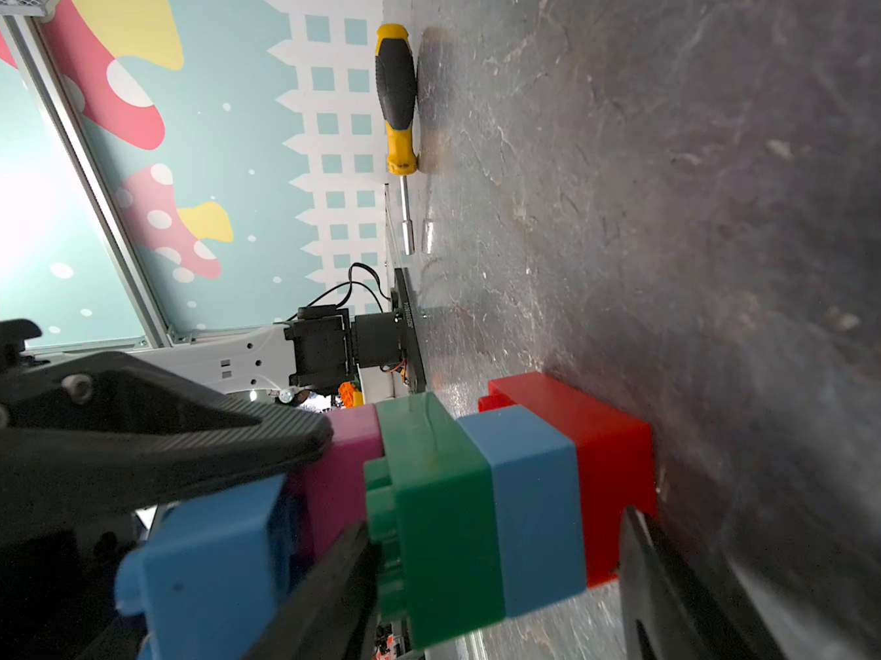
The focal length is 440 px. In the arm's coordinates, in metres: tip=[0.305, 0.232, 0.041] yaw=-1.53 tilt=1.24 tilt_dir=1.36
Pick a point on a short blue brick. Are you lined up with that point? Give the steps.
Short blue brick: pixel (533, 505)
Where the gripper would land if lowered straight down: (494, 557)
Offset right in the picture ~ 0.001 m
Offset up in the picture ~ 0.011 m
Picture right, in the arm's axes = (cos(yaw), sin(yaw)) = (cos(-1.53), sin(-1.53)) = (0.041, -0.999)
Picture up, in the arm's axes = (-sin(yaw), cos(yaw)) = (0.999, 0.041)
Move = offset right * picture right + offset up * picture up = 0.001 * (0.041, -0.999) + 0.011 * (0.999, 0.041) = (0.011, -0.001) m
New position = tip + move = (0.305, 0.232) + (0.011, -0.001) = (0.316, 0.231) m
Length of the move = sqrt(0.011**2 + (-0.001)**2) = 0.011 m
Lined up (within 0.02 m)? 0.011 < 0.02, so yes
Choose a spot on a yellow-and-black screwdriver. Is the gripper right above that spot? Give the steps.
Yellow-and-black screwdriver: pixel (396, 95)
Where the gripper would land if lowered straight down: (494, 557)
Offset right in the picture ~ -0.306 m
Offset up in the picture ~ 0.143 m
Picture right, in the arm's axes = (cos(yaw), sin(yaw)) = (cos(-1.53), sin(-1.53)) = (0.041, -0.999)
Picture up, in the arm's axes = (-sin(yaw), cos(yaw)) = (0.999, 0.041)
Move = offset right * picture right + offset up * picture up = -0.306 * (0.041, -0.999) + 0.143 * (0.999, 0.041) = (0.130, 0.312) m
New position = tip + move = (0.305, 0.232) + (0.130, 0.312) = (0.435, 0.544) m
Length of the move = sqrt(0.130**2 + 0.312**2) = 0.338 m
Lined up (within 0.02 m)? 0.338 >= 0.02, so no
